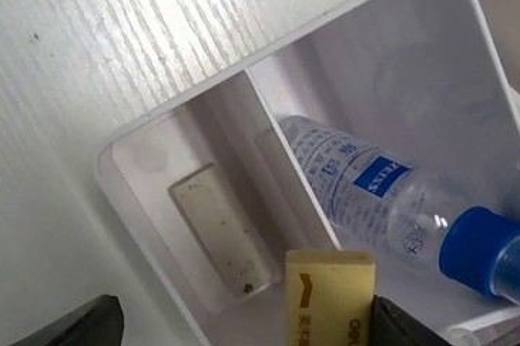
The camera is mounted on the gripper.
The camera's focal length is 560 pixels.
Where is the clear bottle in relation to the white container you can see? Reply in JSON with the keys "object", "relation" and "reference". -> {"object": "clear bottle", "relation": "in", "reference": "white container"}
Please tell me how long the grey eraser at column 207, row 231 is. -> ~5.8 cm
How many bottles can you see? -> There is one bottle.
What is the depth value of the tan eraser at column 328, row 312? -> ~14.2 cm
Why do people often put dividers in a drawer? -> To keep small items sorted.
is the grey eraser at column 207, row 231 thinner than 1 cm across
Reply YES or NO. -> NO
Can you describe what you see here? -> A white divided container sits on a pale wood-grain surface, with a clear blue-capped bottle in one compartment, a greyish rectangular block in another, and a small yellowish block with printing near the gripper.
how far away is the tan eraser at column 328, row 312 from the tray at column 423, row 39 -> ~7.8 cm
